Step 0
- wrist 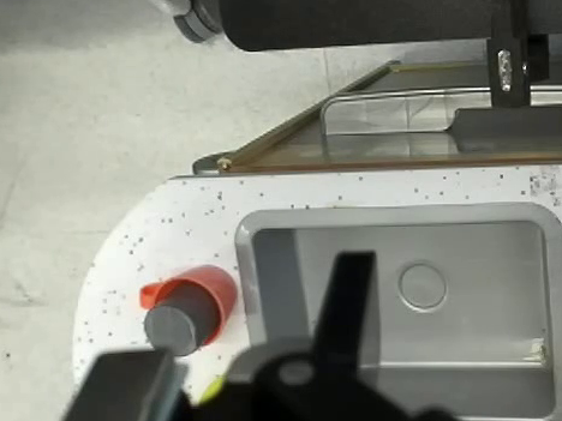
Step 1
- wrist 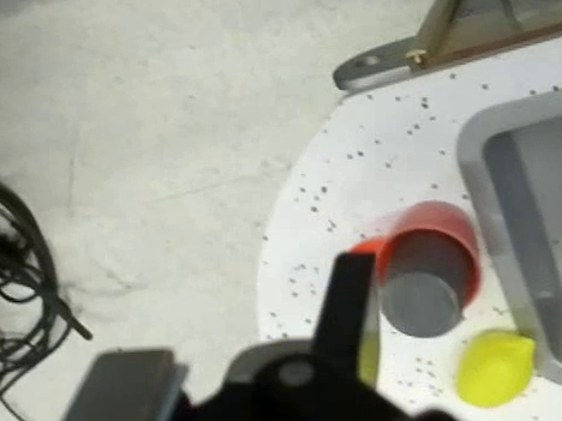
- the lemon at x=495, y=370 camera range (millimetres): 491
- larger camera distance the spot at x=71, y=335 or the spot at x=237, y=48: spot at x=71, y=335
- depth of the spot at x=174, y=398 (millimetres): 113
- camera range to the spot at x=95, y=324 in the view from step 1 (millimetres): 1338
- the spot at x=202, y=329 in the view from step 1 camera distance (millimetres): 1282
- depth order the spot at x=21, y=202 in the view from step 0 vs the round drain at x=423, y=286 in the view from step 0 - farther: spot at x=21, y=202 in the view from step 0
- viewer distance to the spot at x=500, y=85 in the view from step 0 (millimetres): 398
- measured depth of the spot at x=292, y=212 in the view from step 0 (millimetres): 678
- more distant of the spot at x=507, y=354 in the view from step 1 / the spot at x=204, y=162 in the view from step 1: spot at x=204, y=162 in the view from step 1
